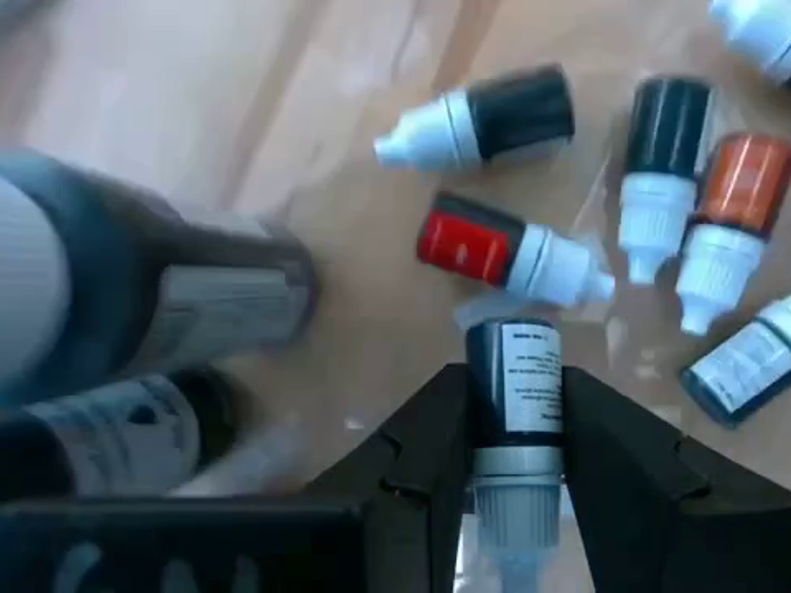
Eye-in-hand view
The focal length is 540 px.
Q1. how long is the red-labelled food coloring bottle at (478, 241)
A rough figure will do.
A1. approx. 5 cm

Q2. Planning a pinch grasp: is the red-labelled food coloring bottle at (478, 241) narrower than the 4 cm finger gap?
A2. yep

